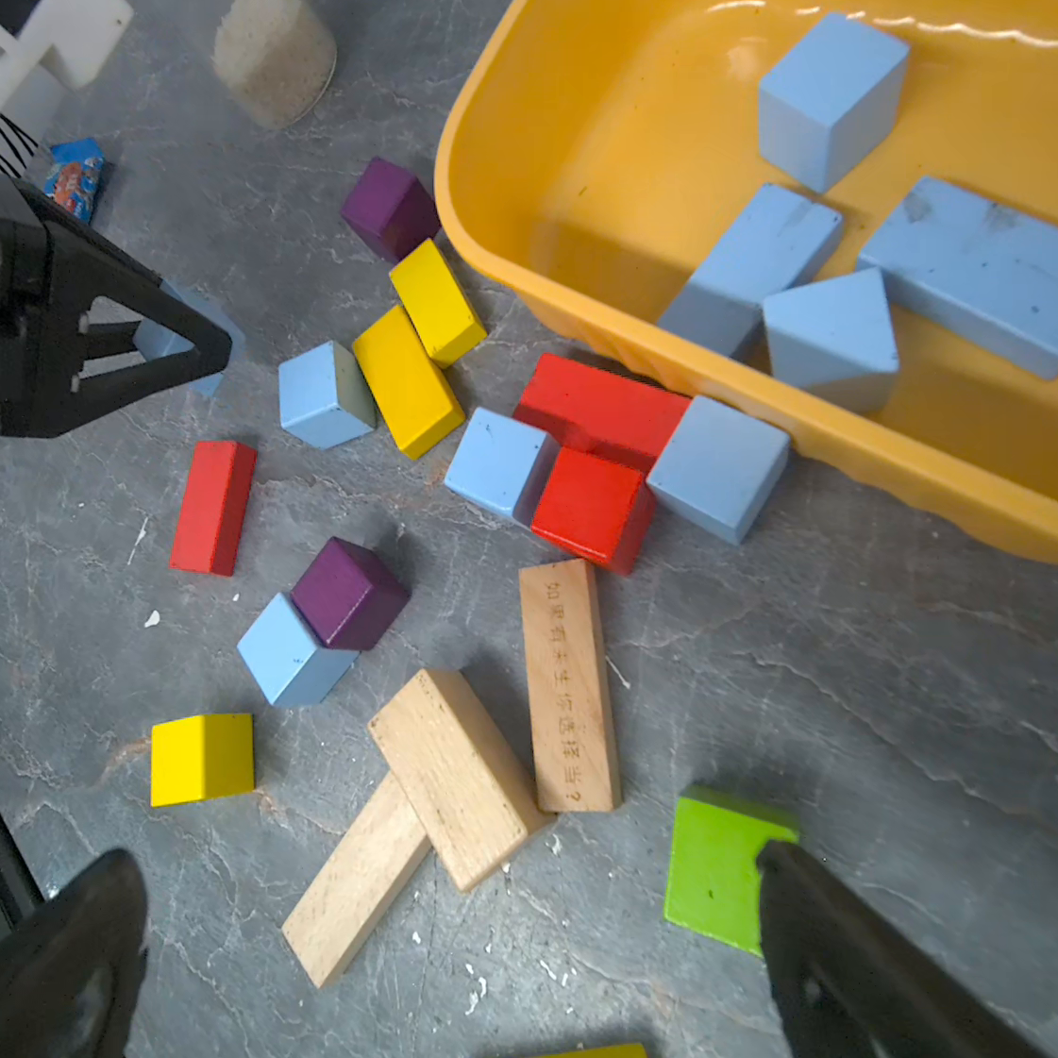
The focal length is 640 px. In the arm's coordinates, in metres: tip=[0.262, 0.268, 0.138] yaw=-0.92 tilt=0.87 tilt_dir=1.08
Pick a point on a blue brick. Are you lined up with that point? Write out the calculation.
Blue brick: pixel (723, 461)
Where the gripper would land if lowered vertically: (617, 801)
Gap right in the image ≈ 0.042 m
Gap up in the image ≈ 0.091 m
Image right, in the arm's axes = (cos(yaw), sin(yaw)) = (cos(-0.92), sin(-0.92)) = (0.606, -0.796)
Image up, in the arm's axes = (-sin(yaw), cos(yaw)) = (0.796, 0.606)
Move = gap right * image right + gap up * image up = 0.042 * (0.606, -0.796) + 0.091 * (0.796, 0.606) = (0.098, 0.022) m
Target = tip + move = (0.262, 0.268) + (0.098, 0.022) = (0.360, 0.290) m
Length of the move = sqrt(0.098^2 + 0.022^2) = 0.100 m
Lined up (within 0.02 m)? 0.100 >= 0.02, so no
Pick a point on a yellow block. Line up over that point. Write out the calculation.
Yellow block: pixel (414, 397)
Where the gripper would land if lowered vertically: (617, 801)
Gap right in the image ≈ -0.072 m
Gap up in the image ≈ 0.142 m
Image right, in the arm's axes = (cos(yaw), sin(yaw)) = (cos(-0.92), sin(-0.92)) = (0.606, -0.796)
Image up, in the arm's axes = (-sin(yaw), cos(yaw)) = (0.796, 0.606)
Move = gap right * image right + gap up * image up = -0.072 * (0.606, -0.796) + 0.142 * (0.796, 0.606) = (0.069, 0.143) m
Target = tip + move = (0.262, 0.268) + (0.069, 0.143) = (0.331, 0.411) m
Length of the move = sqrt(0.069^2 + 0.143^2) = 0.159 m
Lined up before moving (within 0.02 m)? 0.159 >= 0.02, so no
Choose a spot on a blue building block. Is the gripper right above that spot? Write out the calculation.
Blue building block: pixel (1018, 284)
Where the gripper would land if lowered vertically: (617, 801)
Gap right in the image ≈ 0.120 m
Gap up in the image ≈ 0.130 m
Image right, in the arm's axes = (cos(yaw), sin(yaw)) = (cos(-0.92), sin(-0.92)) = (0.606, -0.796)
Image up, in the arm's axes = (-sin(yaw), cos(yaw)) = (0.796, 0.606)
Move = gap right * image right + gap up * image up = 0.120 * (0.606, -0.796) + 0.130 * (0.796, 0.606) = (0.176, -0.017) m
Target = tip + move = (0.262, 0.268) + (0.176, -0.017) = (0.438, 0.251) m
Length of the move = sqrt(0.176^2 + (-0.017)^2) = 0.177 m
Lined up (within 0.02 m)? 0.177 >= 0.02, so no
